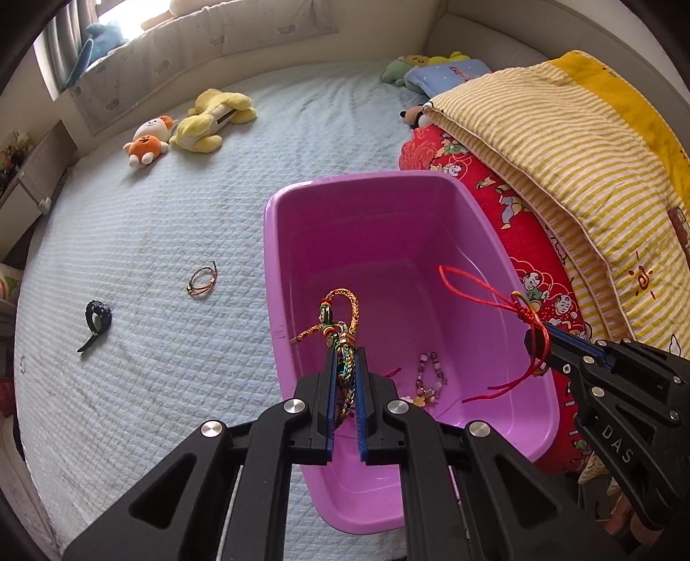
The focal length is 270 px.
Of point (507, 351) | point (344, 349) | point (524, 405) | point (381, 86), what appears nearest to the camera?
point (344, 349)

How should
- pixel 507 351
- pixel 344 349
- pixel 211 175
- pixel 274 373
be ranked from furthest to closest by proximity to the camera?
pixel 211 175, pixel 274 373, pixel 507 351, pixel 344 349

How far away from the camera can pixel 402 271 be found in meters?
0.453

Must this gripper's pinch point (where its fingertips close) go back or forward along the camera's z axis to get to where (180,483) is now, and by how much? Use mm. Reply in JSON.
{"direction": "back", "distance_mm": 88}

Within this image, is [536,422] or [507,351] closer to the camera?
[536,422]

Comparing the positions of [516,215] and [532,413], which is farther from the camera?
[516,215]

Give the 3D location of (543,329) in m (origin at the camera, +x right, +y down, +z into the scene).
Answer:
(0.117, 0.024, 0.123)

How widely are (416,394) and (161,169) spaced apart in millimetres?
811

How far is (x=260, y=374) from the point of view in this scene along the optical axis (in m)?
0.369

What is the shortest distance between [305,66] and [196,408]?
122.6 cm

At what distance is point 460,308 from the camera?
1.159 ft

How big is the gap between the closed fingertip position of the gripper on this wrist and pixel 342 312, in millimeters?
273

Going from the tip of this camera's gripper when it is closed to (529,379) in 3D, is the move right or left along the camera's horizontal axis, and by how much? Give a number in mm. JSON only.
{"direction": "right", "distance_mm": 199}

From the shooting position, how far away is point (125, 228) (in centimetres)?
46.8

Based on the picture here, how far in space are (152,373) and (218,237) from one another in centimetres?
28.4

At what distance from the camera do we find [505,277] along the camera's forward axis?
10.07 inches

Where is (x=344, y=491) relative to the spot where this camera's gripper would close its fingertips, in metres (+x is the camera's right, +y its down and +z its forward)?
(-0.001, 0.162, 0.071)

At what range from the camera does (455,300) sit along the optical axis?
0.364m

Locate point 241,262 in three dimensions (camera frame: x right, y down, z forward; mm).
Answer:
(-183, -47, 442)

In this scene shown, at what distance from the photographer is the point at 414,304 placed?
429mm

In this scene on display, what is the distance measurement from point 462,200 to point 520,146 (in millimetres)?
108

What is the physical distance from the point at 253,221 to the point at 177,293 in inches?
7.98

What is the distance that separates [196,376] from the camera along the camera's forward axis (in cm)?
35.8

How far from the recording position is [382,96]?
2.379ft

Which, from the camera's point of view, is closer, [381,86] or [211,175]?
[211,175]

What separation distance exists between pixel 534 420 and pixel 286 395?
258 millimetres

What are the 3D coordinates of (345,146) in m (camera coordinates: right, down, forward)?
(0.000, -0.349, 0.587)
